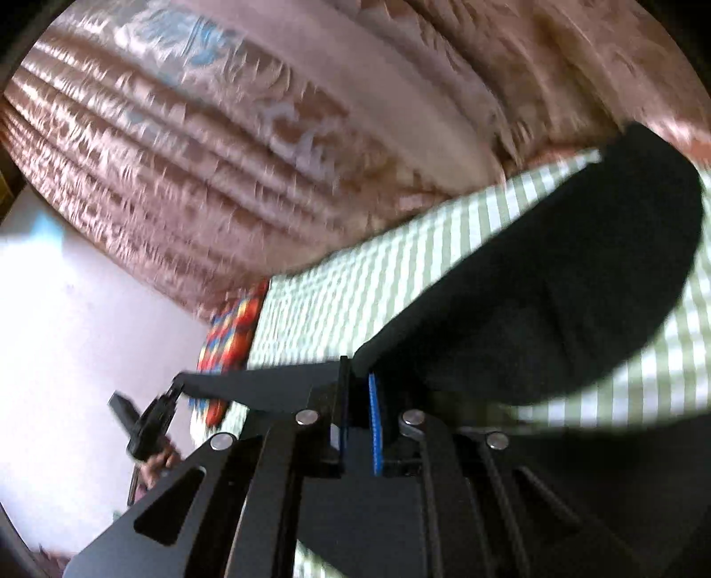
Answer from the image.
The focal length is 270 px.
more remote of the surface at (492, 98) and the surface at (172, 281) - the surface at (172, 281)
camera depth of the surface at (139, 420) - 12.0 inches
the surface at (142, 233) behind the surface at (442, 218) (depth) - 9.0 inches
